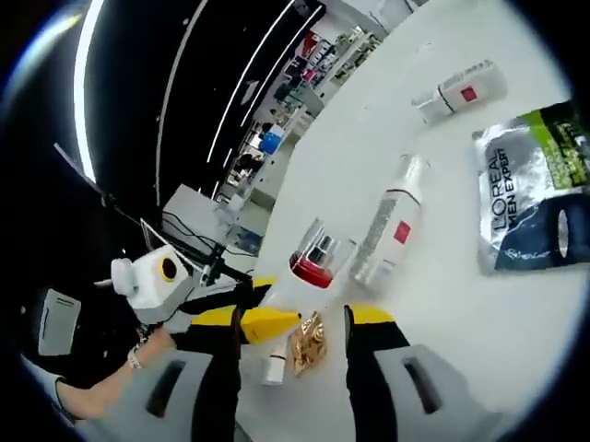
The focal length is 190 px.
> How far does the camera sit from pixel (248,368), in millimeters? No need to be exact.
275
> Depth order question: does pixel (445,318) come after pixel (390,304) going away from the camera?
no
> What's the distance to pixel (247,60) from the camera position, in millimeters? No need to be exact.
3246
